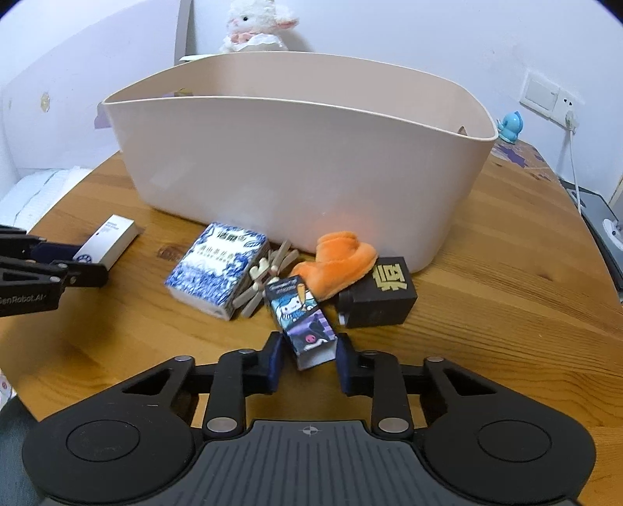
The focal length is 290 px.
Operator: To hold on to the blue-patterned pack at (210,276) for as long as possible while panning, which way should the camera go, left or right?
a. right
b. left
Robot: b
Operator: To drag the blue-patterned pack away from the centre of the photo, which way should it be pulled, left or right?
a. right
b. left
Robot: b
